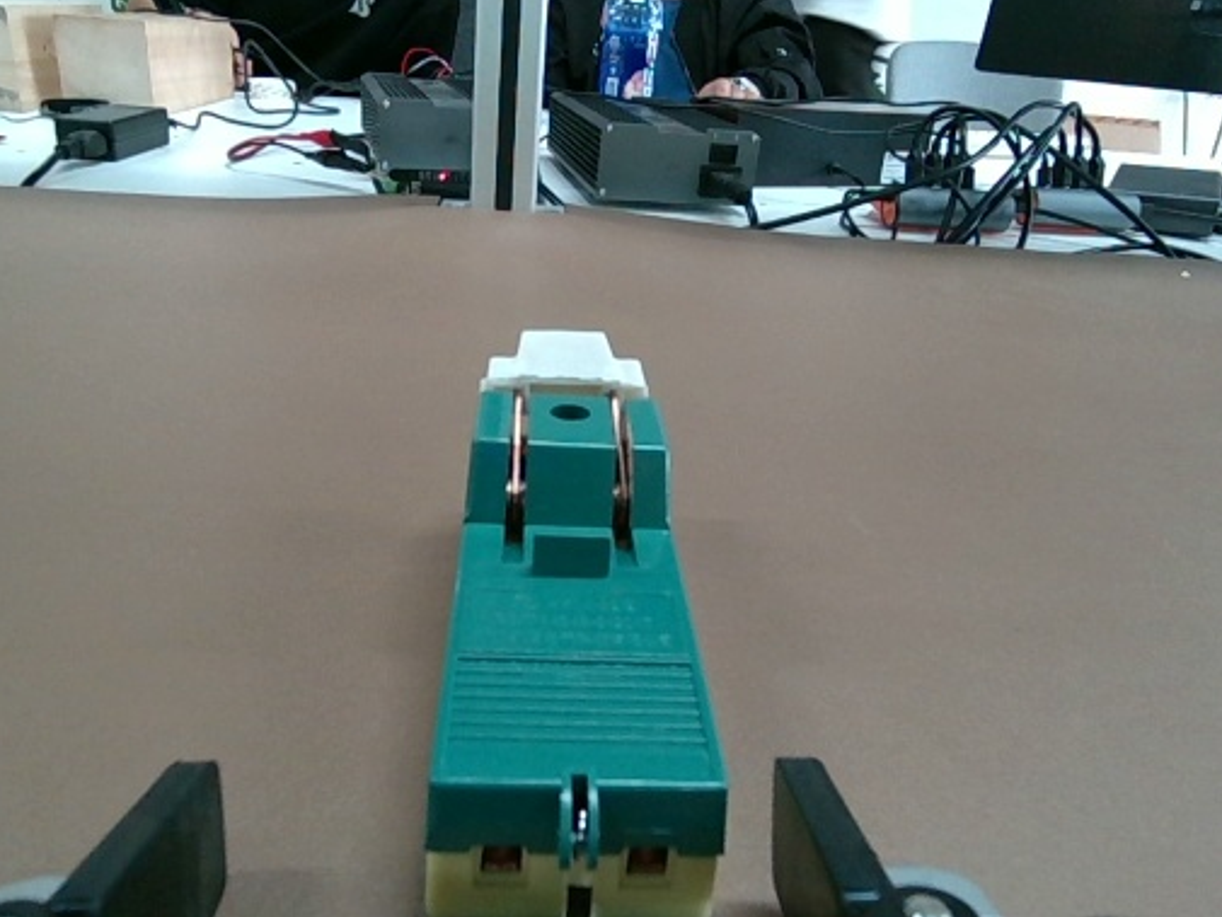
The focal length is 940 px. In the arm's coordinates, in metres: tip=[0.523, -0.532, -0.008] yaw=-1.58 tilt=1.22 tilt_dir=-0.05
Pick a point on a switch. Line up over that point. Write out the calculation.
Switch: at (574, 637)
Spot straight below the gripper: (502, 781)
Error right in the image ≈ 0.010 m
Error up in the image ≈ 0.004 m
Image right, in the arm's axes = (cos(yaw), sin(yaw)) = (cos(-1.58), sin(-1.58)) = (-0.009, -1.000)
Image up, in the arm's axes = (-sin(yaw), cos(yaw)) = (1.000, -0.009)
Move = error right × image right + error up × image up = 0.010 × (-0.009, -1.000) + 0.004 × (1.000, -0.009) = (0.004, -0.010) m
Target = tip + move = (0.523, -0.532) + (0.004, -0.010) = (0.527, -0.542) m
Distance to move = √(0.004² + (-0.010)²) = 0.011 m
Lined up already (within 0.02 m)? 0.011 < 0.02, so yes
